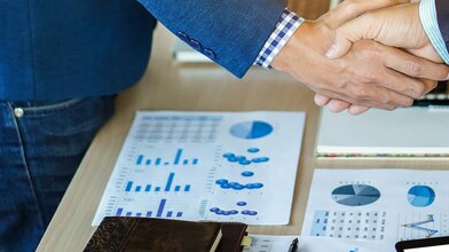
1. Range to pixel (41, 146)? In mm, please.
1673 mm
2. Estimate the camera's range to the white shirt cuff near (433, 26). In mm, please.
1586 mm
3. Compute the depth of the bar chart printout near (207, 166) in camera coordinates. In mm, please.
1591 mm
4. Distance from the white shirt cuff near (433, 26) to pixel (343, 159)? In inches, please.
7 in
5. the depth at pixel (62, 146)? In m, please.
1.68 m
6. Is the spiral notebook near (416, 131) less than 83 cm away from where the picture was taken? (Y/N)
N
